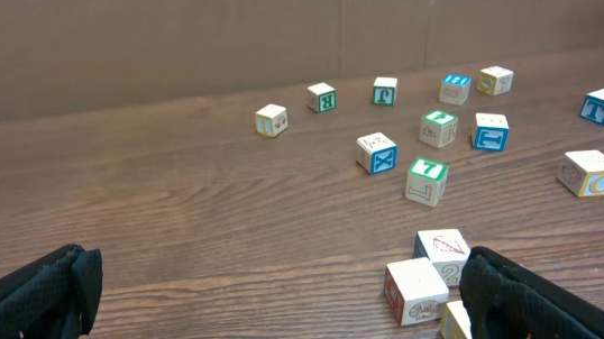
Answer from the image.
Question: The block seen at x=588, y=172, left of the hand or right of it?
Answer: right

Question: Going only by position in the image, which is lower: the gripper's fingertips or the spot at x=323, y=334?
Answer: the spot at x=323, y=334

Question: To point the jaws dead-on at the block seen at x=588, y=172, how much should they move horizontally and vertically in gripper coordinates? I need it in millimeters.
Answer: right by 280mm, down by 93mm

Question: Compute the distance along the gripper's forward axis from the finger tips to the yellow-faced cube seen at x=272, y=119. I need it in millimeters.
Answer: about 355mm

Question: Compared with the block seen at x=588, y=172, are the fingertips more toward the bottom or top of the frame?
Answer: bottom

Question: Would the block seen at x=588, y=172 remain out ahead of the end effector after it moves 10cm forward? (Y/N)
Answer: Y

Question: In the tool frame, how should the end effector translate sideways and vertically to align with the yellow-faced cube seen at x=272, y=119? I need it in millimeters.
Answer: right by 6mm, down by 110mm

